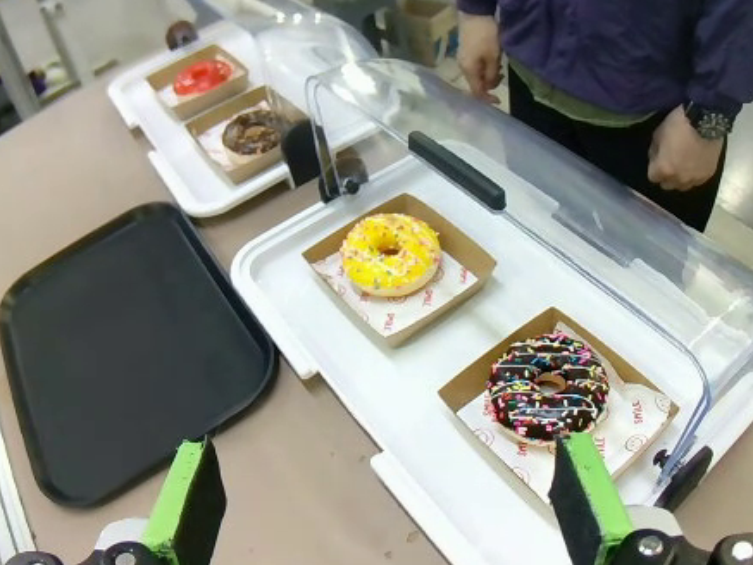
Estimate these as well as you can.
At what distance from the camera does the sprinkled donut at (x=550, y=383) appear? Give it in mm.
458
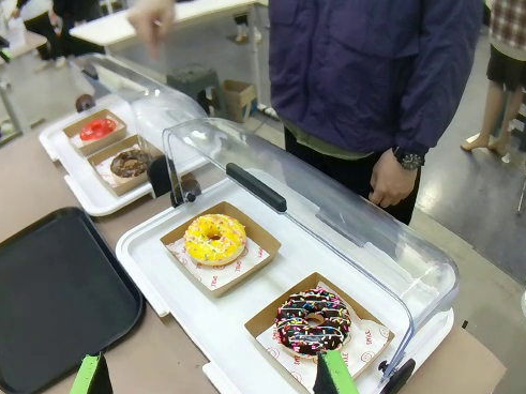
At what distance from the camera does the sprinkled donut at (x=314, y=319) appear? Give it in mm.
458
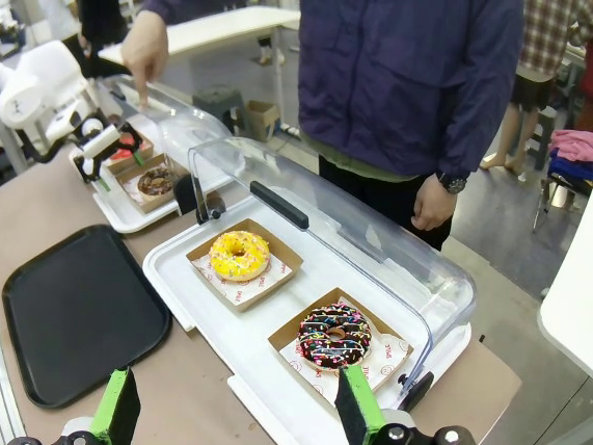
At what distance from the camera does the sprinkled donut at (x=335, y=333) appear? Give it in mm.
458
